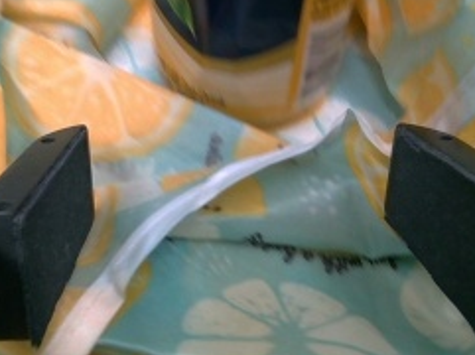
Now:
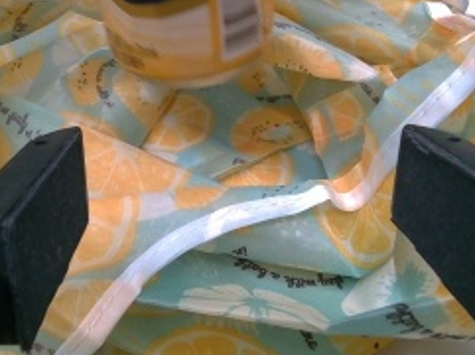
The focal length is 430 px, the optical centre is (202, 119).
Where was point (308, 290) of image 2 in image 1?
[374, 276]
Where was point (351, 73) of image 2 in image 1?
out of view
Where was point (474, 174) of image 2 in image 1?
on the gripper
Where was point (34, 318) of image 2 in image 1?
on the gripper
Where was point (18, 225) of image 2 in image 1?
on the gripper
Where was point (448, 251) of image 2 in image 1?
on the gripper
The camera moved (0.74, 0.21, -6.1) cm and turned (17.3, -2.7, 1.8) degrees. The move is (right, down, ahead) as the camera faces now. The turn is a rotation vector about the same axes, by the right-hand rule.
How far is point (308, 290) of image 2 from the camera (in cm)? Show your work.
Match in image 1: (374, 276)
Lens distortion: small
Corrected for the turn = (374, 276) rotated by (-17.3, 2.7, -1.8) degrees = (440, 446)
Disparity in y = 446 − 290 = 156 px
Pixels from centre = 446 − 119 = 327 px
Depth = (focal length × move down − pixels from centre × move ahead) ÷ disparity = (430 × 0.21 − 327 × (-6.1)) ÷ 156 = (90.3 − (-1994.7)) ÷ 156 = 2085 ÷ 156 = 13.4 cm
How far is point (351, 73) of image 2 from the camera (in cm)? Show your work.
Match in image 1: out of view, so can't triangulate
Depth ≈ 17.8 cm
